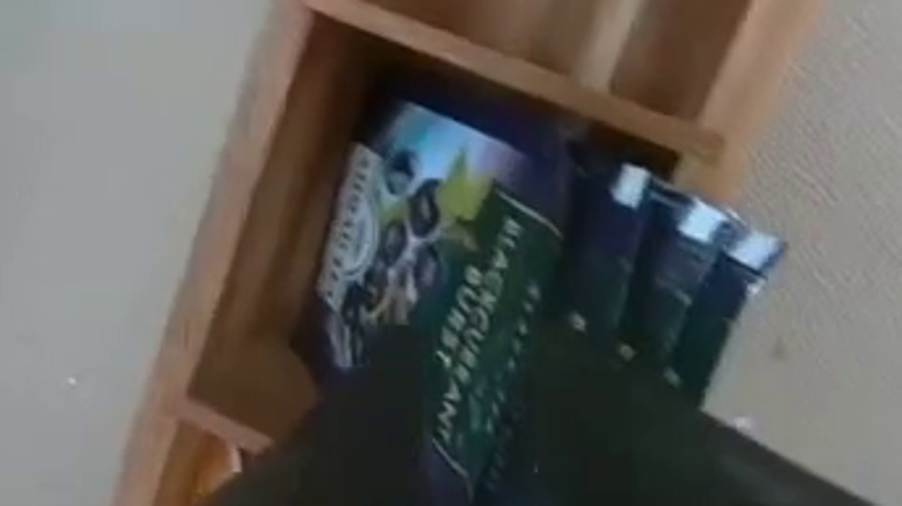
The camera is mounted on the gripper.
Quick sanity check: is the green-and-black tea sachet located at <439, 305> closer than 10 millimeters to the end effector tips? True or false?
false

